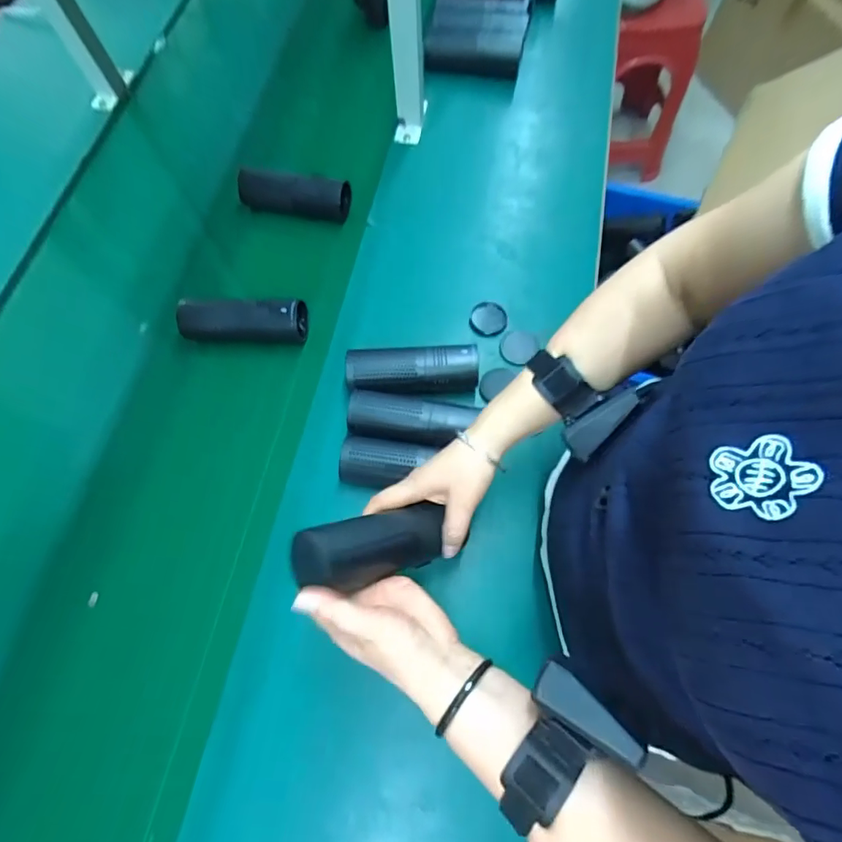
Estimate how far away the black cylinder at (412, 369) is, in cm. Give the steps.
Endpoints: (345, 372), (479, 368)
Actual size ~ 16.8 cm
Size in the image = sqrt((479 - 345)**2 + (372 - 368)**2) = 134 px
Focal length ~ 470 px
Distance = focal length * actual size / size in the image = 470 * 16.8 / 134 = 58.9 cm
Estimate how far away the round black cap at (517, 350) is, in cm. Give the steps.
Endpoints: (499, 347), (540, 347)
Actual size ~ 5.6 cm
Size in the image = 540 - 499 = 41 px
Distance = focal length * actual size / size in the image = 470 * 5.6 / 41 = 64.2 cm
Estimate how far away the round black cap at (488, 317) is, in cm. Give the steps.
Endpoints: (468, 320), (507, 320)
Actual size ~ 5.4 cm
Size in the image = 507 - 468 = 39 px
Distance = focal length * actual size / size in the image = 470 * 5.4 / 39 = 65.1 cm
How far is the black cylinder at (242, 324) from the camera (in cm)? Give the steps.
Endpoints: (176, 320), (308, 322)
Actual size ~ 17.4 cm
Size in the image = sqrt((308 - 176)**2 + (322 - 320)**2) = 132 px
Distance = focal length * actual size / size in the image = 470 * 17.4 / 132 = 62.0 cm
